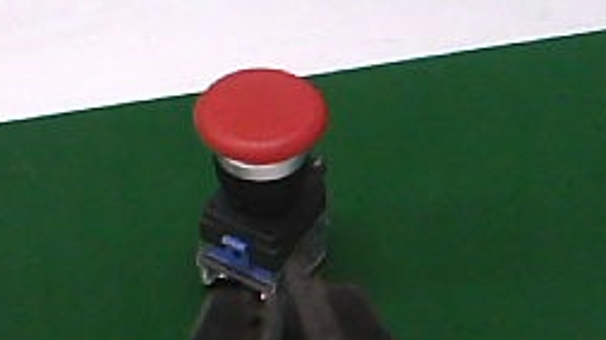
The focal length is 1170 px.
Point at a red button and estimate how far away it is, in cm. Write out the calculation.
Pixel: (262, 116)
Edges: (195, 117), (326, 117)
Apparent span = 326 - 195 = 131 px
True span ≈ 3.8 cm
Depth = focal length * true span / apparent span = 1170 * 3.8 / 131 = 33.9 cm
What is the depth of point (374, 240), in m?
0.399
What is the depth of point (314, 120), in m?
0.336
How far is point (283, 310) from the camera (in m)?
0.121
